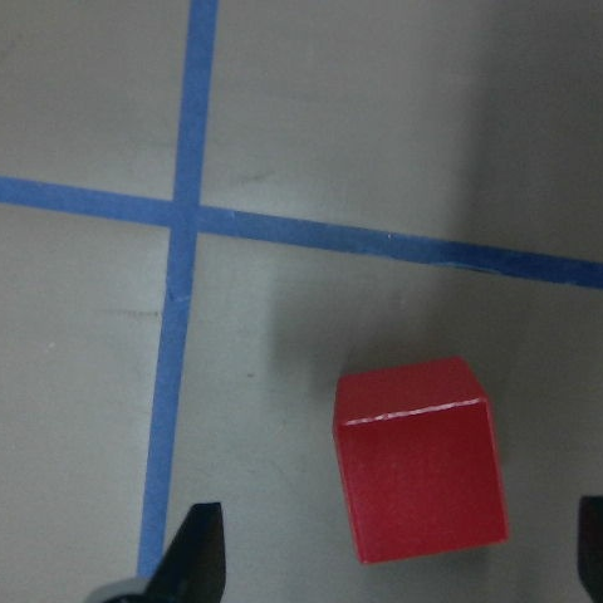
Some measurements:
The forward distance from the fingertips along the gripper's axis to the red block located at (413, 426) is 1.9 cm.
